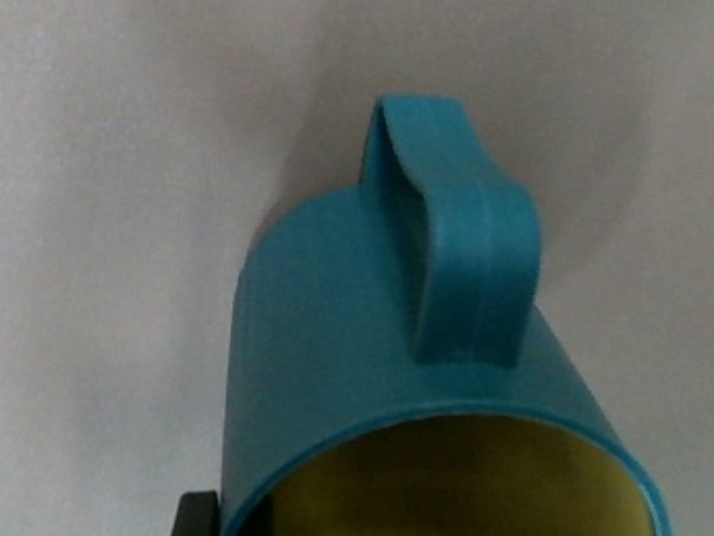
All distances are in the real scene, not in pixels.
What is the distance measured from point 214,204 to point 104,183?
0.092ft

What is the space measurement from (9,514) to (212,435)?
2.82 inches

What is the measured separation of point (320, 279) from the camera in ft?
0.540

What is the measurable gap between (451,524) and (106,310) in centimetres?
10.4

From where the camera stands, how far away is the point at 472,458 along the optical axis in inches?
8.08

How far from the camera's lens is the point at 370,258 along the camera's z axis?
0.166 metres

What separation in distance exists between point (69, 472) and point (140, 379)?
1.66 inches

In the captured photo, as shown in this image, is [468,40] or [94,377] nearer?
[468,40]

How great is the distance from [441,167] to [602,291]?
0.350ft

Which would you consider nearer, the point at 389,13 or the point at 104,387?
the point at 389,13

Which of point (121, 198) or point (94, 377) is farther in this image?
point (94, 377)

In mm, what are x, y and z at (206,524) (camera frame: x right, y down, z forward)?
(-27, 46, 145)

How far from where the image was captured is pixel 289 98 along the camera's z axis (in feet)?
0.628

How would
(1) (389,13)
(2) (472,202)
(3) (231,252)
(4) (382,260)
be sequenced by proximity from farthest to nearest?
1. (3) (231,252)
2. (1) (389,13)
3. (4) (382,260)
4. (2) (472,202)

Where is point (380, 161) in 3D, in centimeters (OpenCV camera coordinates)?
(0.5, -2.5, 18.5)

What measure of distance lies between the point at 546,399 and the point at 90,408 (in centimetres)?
14.7

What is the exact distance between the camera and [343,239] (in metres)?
0.177

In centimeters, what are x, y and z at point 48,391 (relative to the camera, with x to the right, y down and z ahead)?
(-8.8, 3.5, 22.3)

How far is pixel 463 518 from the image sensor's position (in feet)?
0.649

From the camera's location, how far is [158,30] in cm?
18.0

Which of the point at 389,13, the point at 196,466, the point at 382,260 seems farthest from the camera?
the point at 196,466

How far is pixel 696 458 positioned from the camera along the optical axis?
0.261m

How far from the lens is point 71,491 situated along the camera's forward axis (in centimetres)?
24.2
